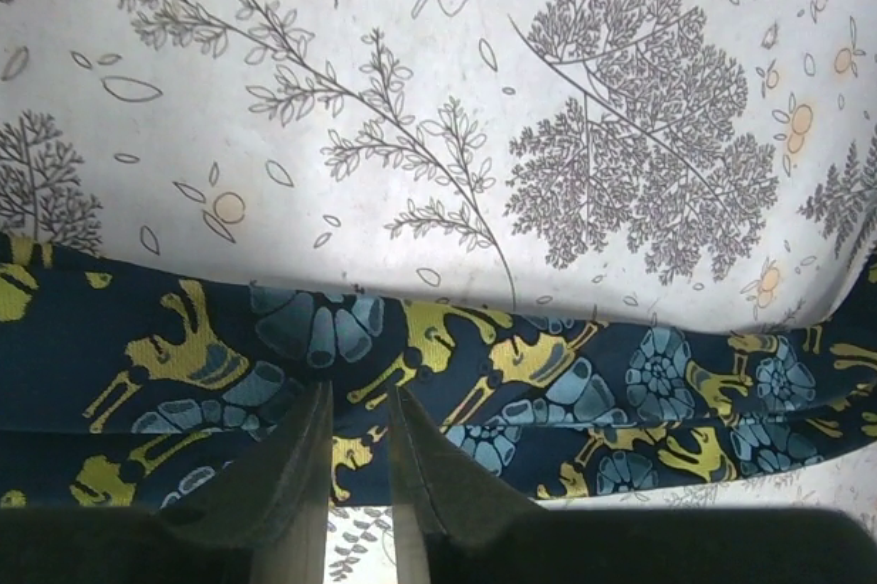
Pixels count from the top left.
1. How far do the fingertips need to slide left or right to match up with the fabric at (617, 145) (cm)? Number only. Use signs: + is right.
7.6
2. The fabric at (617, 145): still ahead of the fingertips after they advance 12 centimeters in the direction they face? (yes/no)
No.
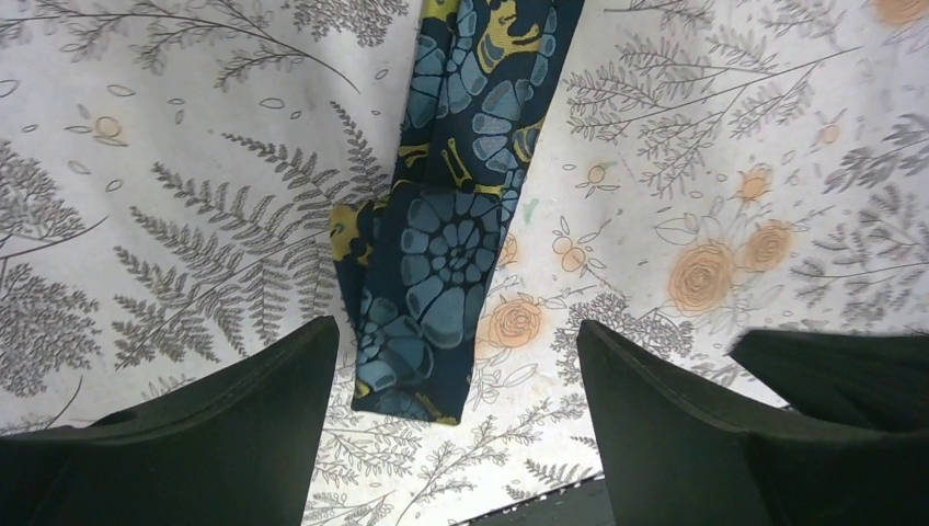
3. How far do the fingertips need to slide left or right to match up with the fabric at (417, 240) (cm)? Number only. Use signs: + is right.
-1.4
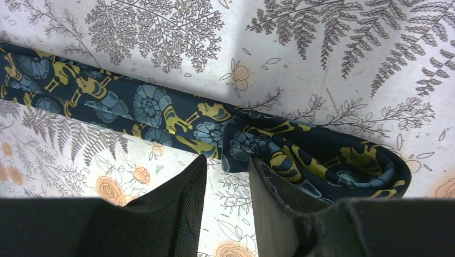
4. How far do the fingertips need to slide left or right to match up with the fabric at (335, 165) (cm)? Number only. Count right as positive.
6.4
